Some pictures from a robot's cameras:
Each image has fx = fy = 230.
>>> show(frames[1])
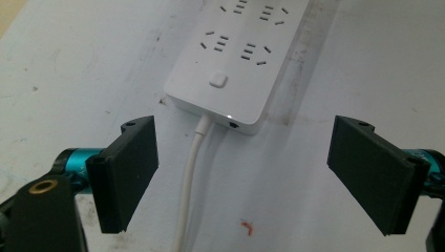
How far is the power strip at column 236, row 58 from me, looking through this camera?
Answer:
7.5 inches
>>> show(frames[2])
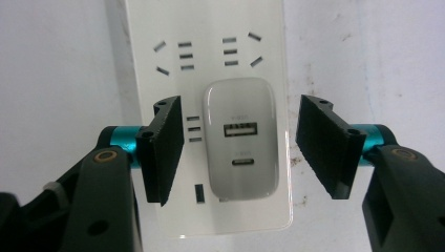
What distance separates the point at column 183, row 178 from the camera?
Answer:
5.5 inches
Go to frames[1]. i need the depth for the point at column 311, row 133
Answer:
7.6 inches
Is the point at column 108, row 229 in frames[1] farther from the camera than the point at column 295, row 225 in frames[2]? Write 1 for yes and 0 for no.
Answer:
0
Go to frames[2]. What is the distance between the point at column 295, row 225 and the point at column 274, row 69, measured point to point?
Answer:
4.7 inches
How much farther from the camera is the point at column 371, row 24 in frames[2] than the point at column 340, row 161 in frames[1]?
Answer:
2.0 inches
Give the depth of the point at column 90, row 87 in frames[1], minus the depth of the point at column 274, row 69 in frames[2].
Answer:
4.4 inches
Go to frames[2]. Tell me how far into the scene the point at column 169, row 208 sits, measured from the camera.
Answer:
5.6 inches
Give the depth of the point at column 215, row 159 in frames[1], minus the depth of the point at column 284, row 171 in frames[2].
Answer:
2.4 inches
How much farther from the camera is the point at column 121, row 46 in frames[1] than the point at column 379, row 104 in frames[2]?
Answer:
3.6 inches
